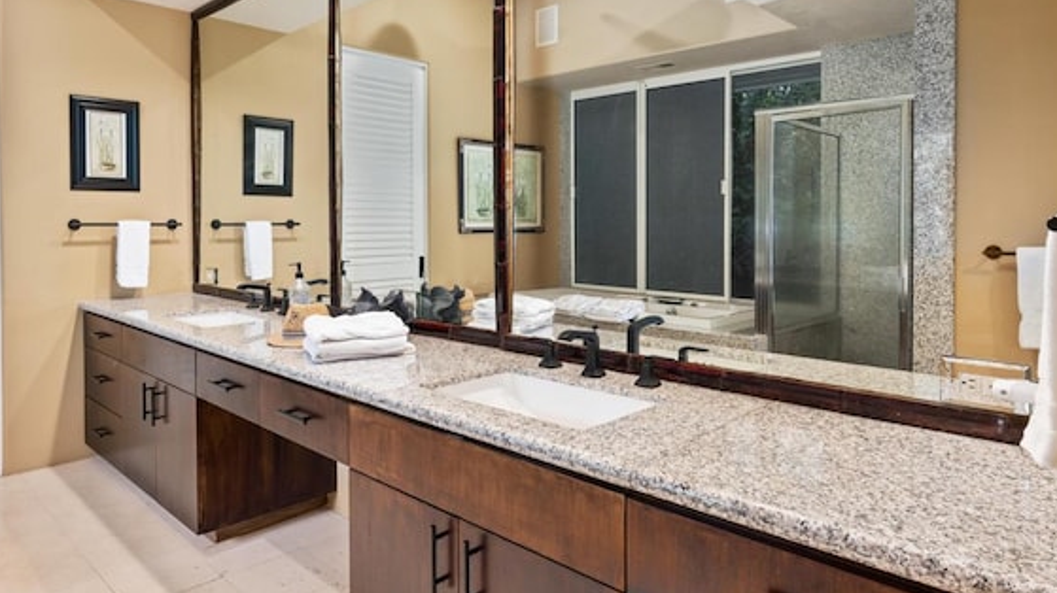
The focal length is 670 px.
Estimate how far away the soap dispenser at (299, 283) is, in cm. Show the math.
Endpoints: (299, 261), (298, 304)
Real span ≈ 18.4 cm
Apparent span = √((299 − 298)² + (304 − 261)²) = 43 px
Depth = focal length × real span ÷ apparent span = 670 × 18.4 ÷ 43 = 286.7 cm
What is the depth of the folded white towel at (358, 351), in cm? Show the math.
Endpoints: (303, 351), (413, 348)
Real span ≈ 32.6 cm
Apparent span = √((413 − 303)² + (351 − 348)²) = 110 px
Depth = focal length × real span ÷ apparent span = 670 × 32.6 ÷ 110 = 198.6 cm
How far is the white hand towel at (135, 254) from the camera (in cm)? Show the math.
Endpoints: (133, 220), (131, 289)
Real span ≈ 35.5 cm
Apparent span = √((133 − 131)² + (289 − 220)²) = 69 px
Depth = focal length × real span ÷ apparent span = 670 × 35.5 ÷ 69 = 344.7 cm
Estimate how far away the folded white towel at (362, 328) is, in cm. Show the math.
Endpoints: (303, 329), (405, 323)
Real span ≈ 30.7 cm
Apparent span = √((405 − 303)² + (329 − 323)²) = 102 px
Depth = focal length × real span ÷ apparent span = 670 × 30.7 ÷ 102 = 201.7 cm
